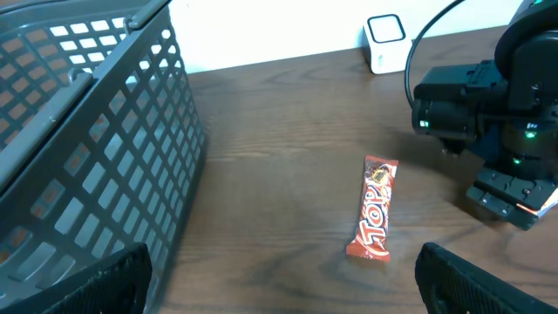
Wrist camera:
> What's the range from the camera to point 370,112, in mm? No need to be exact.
Around 555 mm.
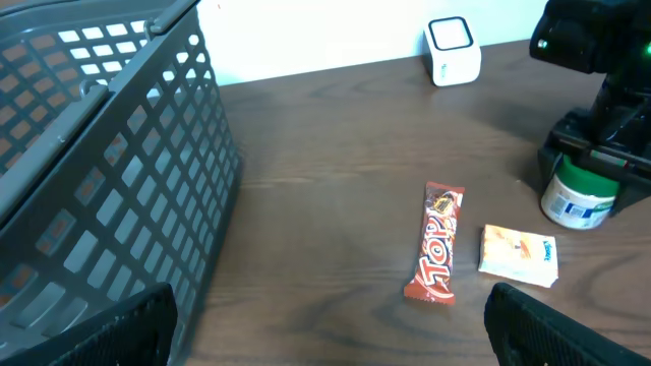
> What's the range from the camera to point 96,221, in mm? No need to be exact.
Around 222 mm.
